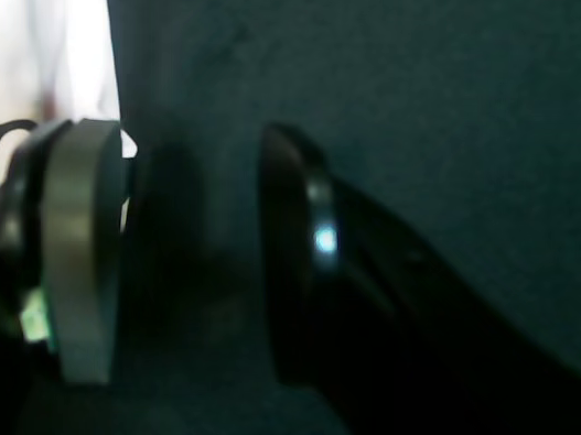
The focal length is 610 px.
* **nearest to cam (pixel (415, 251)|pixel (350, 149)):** Pixel (415, 251).
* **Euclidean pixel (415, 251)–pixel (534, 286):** 12.2 cm.
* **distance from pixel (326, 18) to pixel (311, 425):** 13.2 cm.
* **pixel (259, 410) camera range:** 20.8 cm.
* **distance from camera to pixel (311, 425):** 21.0 cm.
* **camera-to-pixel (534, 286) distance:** 19.4 cm.
